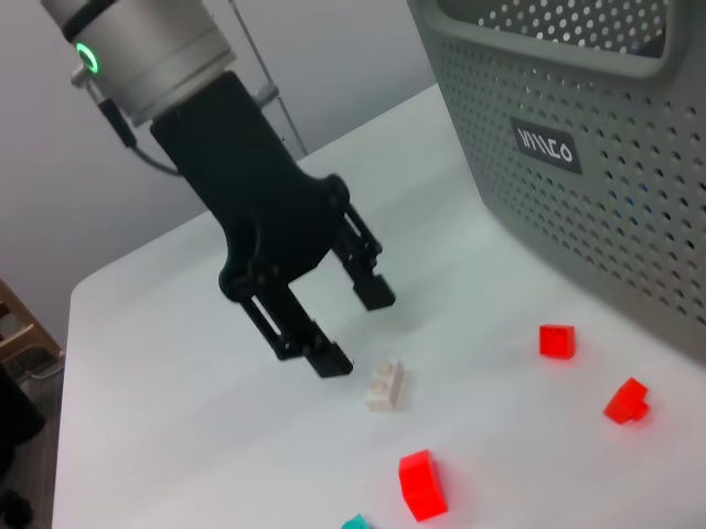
Which is farther out, the surface at (81, 417) or the surface at (23, 341)? Use a full sentence. Answer: Of the surface at (81, 417) and the surface at (23, 341), the one with the larger depth is the surface at (23, 341).
What's the camera's distance to the surface at (510, 402)? Use a full sentence. Answer: The camera's distance to the surface at (510, 402) comes out to 34.7 cm.
How much more distant from the viewpoint is the surface at (494, 493) than the surface at (634, 99)? Use a full sentence. Answer: With the surface at (634, 99) set to zero depth, the surface at (494, 493) sits at 6.3 cm.
How far into the scene is the surface at (426, 69), counting from the camera? Use a full sentence. Answer: The camera is separated from the surface at (426, 69) by 79.3 cm.
For this image, determine the depth of the surface at (96, 218). Use a full sentence. Answer: The surface at (96, 218) is at a depth of 78.6 cm.
